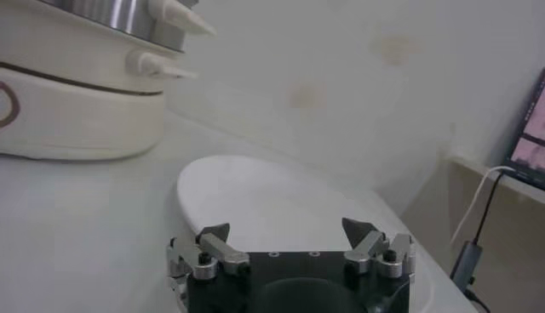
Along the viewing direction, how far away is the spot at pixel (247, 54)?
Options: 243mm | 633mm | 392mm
633mm
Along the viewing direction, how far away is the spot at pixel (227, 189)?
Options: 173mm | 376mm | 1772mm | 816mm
376mm
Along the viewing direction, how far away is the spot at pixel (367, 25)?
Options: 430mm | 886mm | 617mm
617mm
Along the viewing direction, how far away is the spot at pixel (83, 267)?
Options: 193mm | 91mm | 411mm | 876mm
193mm
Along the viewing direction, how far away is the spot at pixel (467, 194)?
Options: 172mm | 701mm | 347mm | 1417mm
701mm
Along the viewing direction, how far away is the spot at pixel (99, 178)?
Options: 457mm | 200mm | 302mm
302mm
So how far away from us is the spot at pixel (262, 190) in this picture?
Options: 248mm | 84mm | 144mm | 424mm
424mm
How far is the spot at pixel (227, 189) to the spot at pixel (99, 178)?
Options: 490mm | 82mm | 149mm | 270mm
149mm
